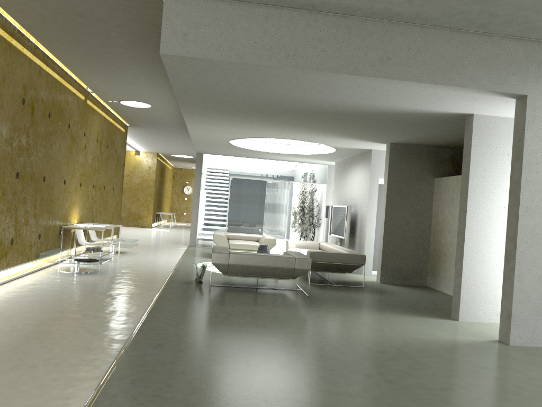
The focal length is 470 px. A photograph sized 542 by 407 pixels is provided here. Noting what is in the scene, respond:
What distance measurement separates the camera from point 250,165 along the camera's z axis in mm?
13762

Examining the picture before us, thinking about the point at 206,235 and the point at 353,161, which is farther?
the point at 206,235

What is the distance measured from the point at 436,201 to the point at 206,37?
5.99 m

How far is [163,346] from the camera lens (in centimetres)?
407

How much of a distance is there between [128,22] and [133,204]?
51.2ft

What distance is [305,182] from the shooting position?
45.8 ft

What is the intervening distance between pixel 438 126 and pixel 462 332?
317 cm

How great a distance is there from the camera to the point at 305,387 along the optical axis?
133 inches

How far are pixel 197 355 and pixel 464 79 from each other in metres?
3.86

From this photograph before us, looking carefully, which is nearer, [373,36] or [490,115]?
[373,36]

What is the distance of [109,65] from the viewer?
24.1 ft

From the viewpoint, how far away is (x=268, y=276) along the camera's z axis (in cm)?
707

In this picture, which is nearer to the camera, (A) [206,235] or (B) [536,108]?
(B) [536,108]

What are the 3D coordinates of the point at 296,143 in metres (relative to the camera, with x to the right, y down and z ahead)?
(0.64, -1.52, 11.91)

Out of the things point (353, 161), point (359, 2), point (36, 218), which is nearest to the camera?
point (359, 2)

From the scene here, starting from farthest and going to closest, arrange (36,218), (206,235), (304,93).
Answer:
(206,235)
(36,218)
(304,93)

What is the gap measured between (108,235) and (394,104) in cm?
870

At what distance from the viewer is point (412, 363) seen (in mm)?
4153

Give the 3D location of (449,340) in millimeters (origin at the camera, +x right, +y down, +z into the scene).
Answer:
(1917, 1473, 5053)

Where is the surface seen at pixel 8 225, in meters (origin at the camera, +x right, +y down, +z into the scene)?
(-3.46, 0.29, 6.18)

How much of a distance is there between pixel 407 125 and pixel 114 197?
8.25m

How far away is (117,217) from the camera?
13.1m

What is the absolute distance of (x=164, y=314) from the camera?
17.1 ft
